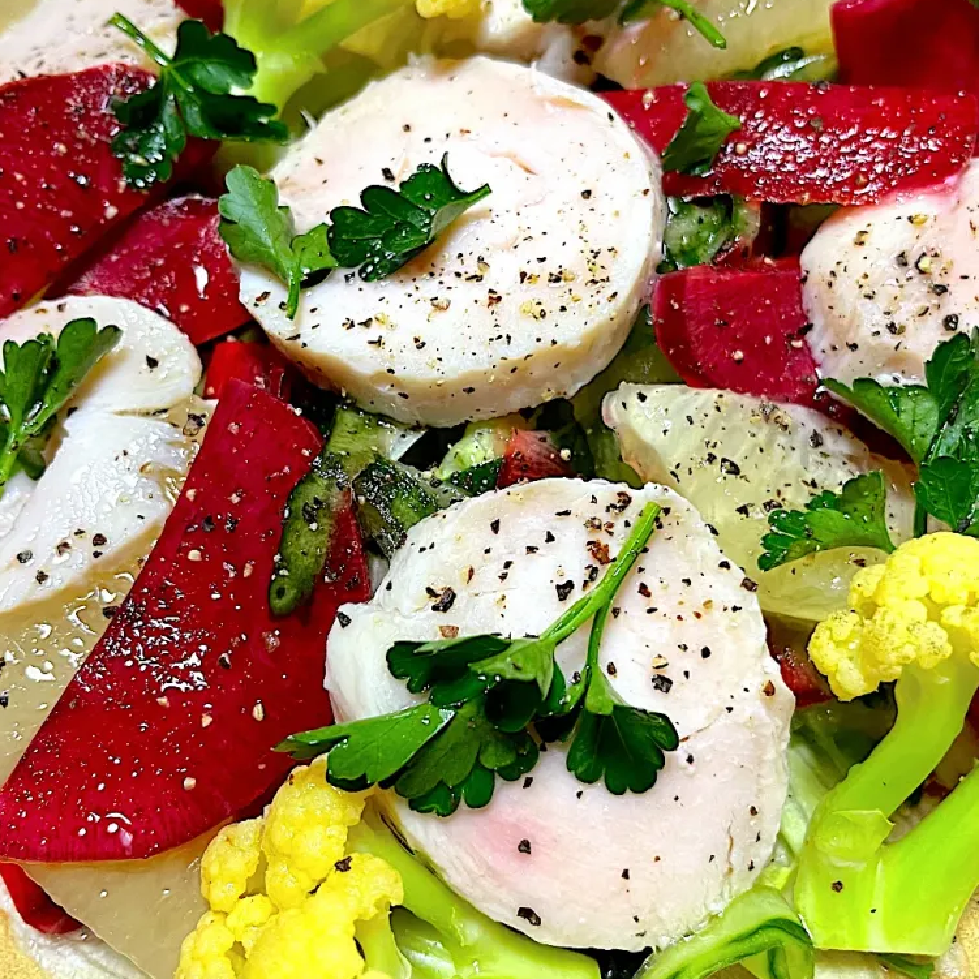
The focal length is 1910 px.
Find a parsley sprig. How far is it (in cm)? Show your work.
Position in the image: (499, 711)
Edges: (286, 750), (606, 677)
Size in the image = √((606 − 286)² + (750 − 677)²) = 328 px
Real size ≈ 4.0 cm
Distance = focal length × real size ÷ size in the image = 1910 × 4.0 ÷ 328 = 23.3 cm
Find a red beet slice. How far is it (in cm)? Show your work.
Position in the image: (184, 669)
Edges: (74, 862), (312, 425)
Size in the image = √((312 − 74)² + (862 − 425)²) = 498 px
Real size ≈ 6.6 cm
Distance = focal length × real size ÷ size in the image = 1910 × 6.6 ÷ 498 = 25.3 cm
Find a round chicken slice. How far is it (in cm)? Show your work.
Position in the image: (647, 664)
Edges: (493, 493), (694, 927)
Size in the image = √((694 − 493)² + (927 − 493)²) = 478 px
Real size ≈ 6.0 cm
Distance = focal length × real size ÷ size in the image = 1910 × 6.0 ÷ 478 = 24.0 cm
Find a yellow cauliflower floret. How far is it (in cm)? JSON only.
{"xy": [295, 977], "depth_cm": 22.4}
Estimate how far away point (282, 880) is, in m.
0.234
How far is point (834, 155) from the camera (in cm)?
27.9
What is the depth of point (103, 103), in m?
0.303
